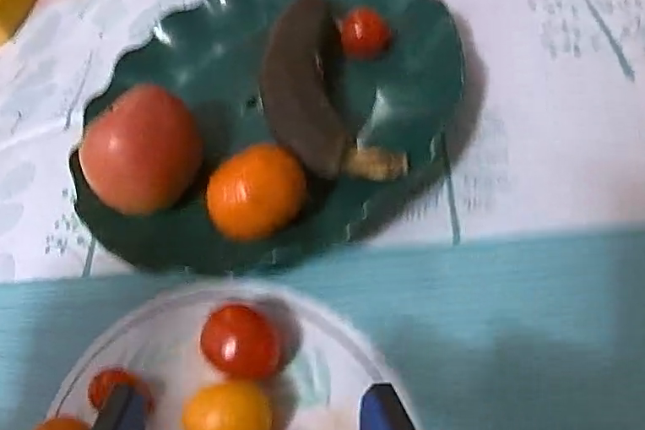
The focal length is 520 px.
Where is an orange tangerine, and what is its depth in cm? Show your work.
Position in the image: (254, 190)
Edges: (209, 220), (303, 167)
Apparent span = sqrt((303 - 209)^2 + (220 - 167)^2) = 108 px
True span: about 4.9 cm
Distance from the camera = focal length * true span / apparent span = 520 * 4.9 / 108 = 23.6 cm
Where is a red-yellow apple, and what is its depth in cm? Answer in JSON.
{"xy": [142, 149], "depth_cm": 24.9}
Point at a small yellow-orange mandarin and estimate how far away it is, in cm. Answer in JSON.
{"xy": [226, 414], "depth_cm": 19.4}
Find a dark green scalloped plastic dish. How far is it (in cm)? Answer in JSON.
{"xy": [428, 51], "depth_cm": 24.9}
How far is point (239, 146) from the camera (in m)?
0.284
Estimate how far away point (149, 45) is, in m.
0.346
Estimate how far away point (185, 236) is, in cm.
26.7
